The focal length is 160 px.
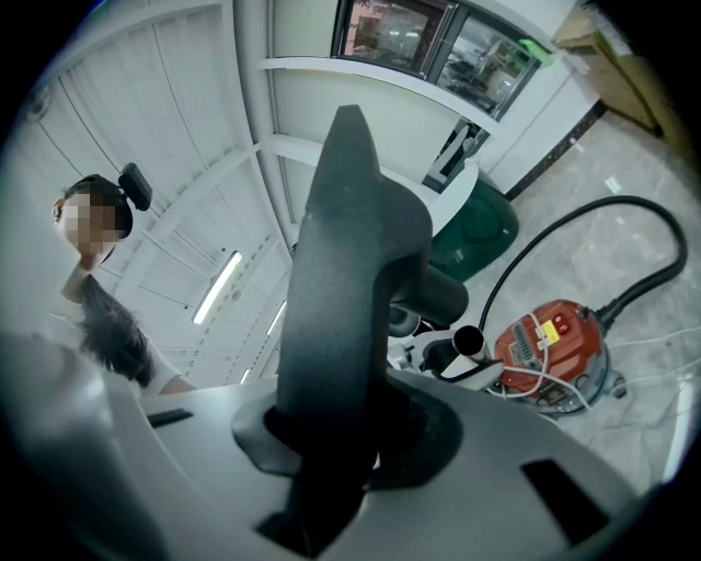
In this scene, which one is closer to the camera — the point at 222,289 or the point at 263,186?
the point at 263,186

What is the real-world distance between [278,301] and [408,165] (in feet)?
15.590

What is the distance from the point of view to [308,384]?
2.31 inches

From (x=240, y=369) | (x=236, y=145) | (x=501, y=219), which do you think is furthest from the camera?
(x=240, y=369)

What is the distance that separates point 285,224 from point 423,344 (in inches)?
132.36

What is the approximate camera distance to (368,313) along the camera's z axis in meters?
0.061

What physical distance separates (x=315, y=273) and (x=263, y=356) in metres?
6.302

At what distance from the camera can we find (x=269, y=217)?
9.026ft

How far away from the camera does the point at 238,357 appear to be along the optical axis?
3819 mm

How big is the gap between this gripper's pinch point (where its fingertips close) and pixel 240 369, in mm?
5906

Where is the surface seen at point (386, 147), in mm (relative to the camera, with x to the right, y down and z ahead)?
(324, -1279, 1292)

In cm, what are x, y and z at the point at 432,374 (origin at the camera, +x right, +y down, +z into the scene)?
(8.9, 10.3, 16.0)

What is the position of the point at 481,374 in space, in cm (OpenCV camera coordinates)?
(14.0, 10.0, 13.8)

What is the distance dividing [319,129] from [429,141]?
1119 mm

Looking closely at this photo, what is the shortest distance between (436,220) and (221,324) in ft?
11.781

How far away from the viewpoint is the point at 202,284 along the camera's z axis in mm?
1916

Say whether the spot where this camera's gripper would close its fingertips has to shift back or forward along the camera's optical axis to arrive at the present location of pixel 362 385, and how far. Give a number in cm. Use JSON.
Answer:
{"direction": "back", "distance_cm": 4.8}

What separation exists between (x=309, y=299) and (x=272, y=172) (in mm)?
2694

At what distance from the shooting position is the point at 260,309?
4.137 metres

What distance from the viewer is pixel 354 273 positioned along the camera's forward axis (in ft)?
0.204

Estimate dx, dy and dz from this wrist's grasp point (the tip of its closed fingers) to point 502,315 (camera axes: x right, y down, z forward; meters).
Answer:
(0.898, 0.141, 0.663)

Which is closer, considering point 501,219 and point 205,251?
point 501,219

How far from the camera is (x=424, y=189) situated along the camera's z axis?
146.6 cm

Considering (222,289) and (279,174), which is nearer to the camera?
(279,174)

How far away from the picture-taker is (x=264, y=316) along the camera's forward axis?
177.97 inches

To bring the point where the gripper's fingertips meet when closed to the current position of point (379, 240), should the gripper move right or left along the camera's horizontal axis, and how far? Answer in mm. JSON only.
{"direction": "right", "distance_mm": 18}

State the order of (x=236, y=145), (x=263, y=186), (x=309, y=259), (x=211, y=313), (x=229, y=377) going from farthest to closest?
(x=229, y=377)
(x=211, y=313)
(x=263, y=186)
(x=236, y=145)
(x=309, y=259)
